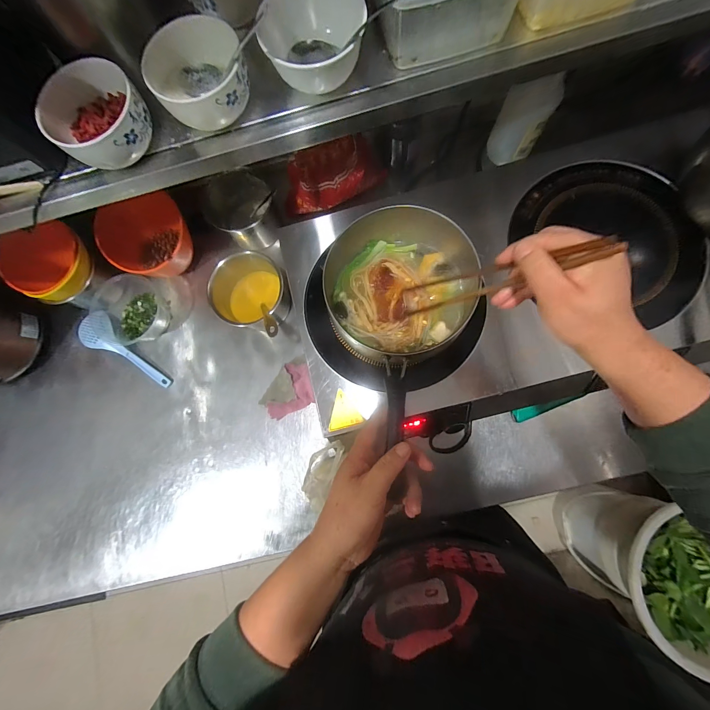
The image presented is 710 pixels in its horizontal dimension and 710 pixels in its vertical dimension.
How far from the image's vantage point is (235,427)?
60.7 cm

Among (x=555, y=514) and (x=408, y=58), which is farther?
(x=555, y=514)

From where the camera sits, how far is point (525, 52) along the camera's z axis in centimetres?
36.9

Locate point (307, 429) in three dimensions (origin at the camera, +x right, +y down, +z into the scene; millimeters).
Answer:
(-93, 146, 599)

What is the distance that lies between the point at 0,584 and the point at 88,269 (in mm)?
623

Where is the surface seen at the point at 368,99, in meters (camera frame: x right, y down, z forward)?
(0.017, -0.314, 0.377)

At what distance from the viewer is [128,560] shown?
57.8 centimetres

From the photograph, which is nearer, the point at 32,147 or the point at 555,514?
the point at 32,147

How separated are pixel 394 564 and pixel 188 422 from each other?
1.585ft

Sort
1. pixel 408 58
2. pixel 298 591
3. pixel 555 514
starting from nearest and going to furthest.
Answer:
1. pixel 298 591
2. pixel 408 58
3. pixel 555 514

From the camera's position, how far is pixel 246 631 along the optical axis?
272 millimetres

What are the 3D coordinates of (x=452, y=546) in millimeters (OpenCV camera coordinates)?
(109, 214, 343)

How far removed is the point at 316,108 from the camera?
38.1cm

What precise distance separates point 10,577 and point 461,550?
0.851m

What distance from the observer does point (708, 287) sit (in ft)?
1.873

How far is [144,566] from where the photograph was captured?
58.0cm

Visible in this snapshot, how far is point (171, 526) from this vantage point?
23.18 inches

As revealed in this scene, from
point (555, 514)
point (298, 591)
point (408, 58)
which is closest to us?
point (298, 591)

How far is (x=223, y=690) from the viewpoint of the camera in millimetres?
256

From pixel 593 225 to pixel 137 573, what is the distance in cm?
100.3

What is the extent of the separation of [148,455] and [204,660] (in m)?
0.448

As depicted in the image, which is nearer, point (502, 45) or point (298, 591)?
point (298, 591)

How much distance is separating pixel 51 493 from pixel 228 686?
619 millimetres
